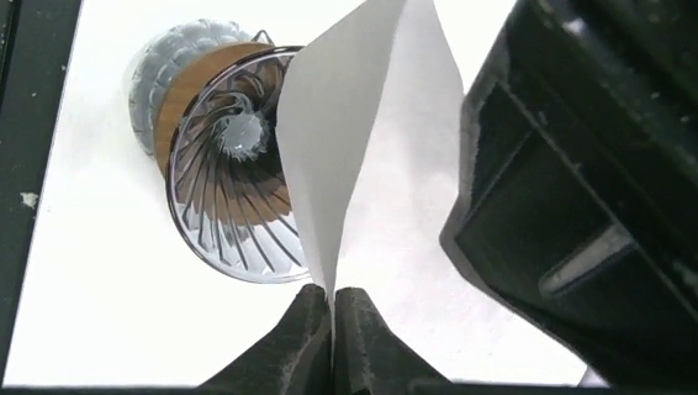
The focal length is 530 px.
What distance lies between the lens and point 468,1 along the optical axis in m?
0.44

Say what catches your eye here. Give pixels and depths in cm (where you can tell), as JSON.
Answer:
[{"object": "dripper", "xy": [220, 180], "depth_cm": 28.3}, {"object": "filter", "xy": [368, 143]}]

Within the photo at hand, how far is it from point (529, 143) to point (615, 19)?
3.0 centimetres

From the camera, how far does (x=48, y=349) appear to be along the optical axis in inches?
15.11

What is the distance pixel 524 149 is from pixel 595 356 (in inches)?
1.48

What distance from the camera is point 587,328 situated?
3.49 inches

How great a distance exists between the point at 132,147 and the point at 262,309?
0.18 metres

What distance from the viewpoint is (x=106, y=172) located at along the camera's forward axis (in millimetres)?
360

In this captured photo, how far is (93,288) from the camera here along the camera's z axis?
15.09 inches

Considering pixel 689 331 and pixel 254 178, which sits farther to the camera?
pixel 254 178

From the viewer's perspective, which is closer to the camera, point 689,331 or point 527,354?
point 689,331

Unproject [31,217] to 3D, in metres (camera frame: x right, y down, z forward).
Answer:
(-0.213, 0.014, 0.352)

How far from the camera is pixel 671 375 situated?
75 mm

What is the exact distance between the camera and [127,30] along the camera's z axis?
337 millimetres

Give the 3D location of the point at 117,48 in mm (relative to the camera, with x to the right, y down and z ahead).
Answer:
(-146, -94, 338)

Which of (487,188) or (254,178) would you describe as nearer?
(487,188)

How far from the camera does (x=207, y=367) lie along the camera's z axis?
45.2cm

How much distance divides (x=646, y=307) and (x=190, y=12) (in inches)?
13.37
